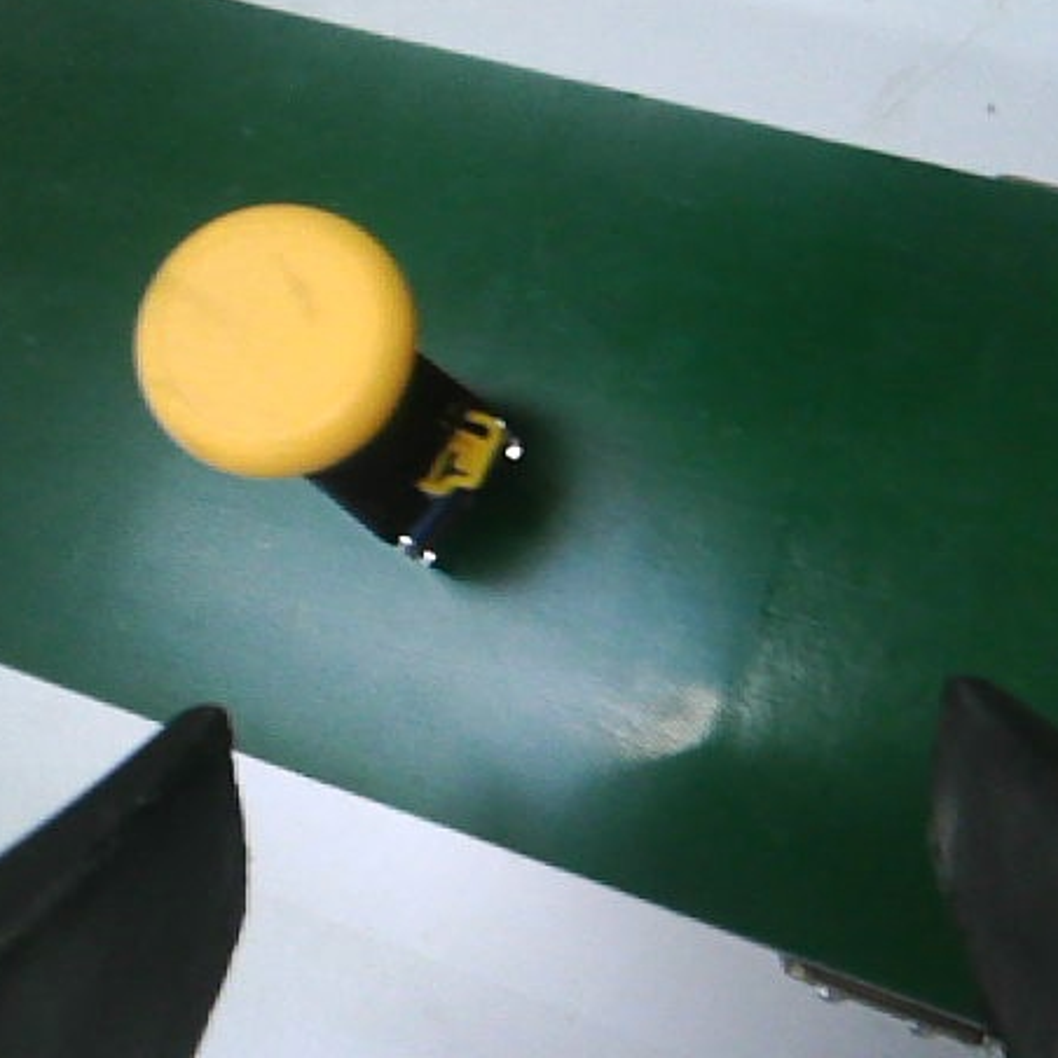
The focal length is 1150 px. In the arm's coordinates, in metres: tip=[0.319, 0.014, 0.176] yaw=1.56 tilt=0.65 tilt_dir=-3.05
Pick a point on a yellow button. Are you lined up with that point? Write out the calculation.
Yellow button: at (279, 314)
Going straight down, the gripper lands at: (645, 796)
Gap right in the image ≈ -0.040 m
Gap up in the image ≈ 0.058 m
Image right, in the arm's axes = (cos(yaw), sin(yaw)) = (cos(1.56), sin(1.56)) = (0.011, 1.000)
Image up, in the arm's axes = (-sin(yaw), cos(yaw)) = (-1.000, 0.011)
Move = gap right * image right + gap up * image up = -0.040 * (0.011, 1.000) + 0.058 * (-1.000, 0.011) = (-0.058, -0.039) m
Target = tip + move = (0.319, 0.014) + (-0.058, -0.039) = (0.261, -0.025) m
Distance to move = sqrt((-0.058)^2 + (-0.039)^2) = 0.070 m
Lined up (within 0.02 m)? 0.070 >= 0.02, so no
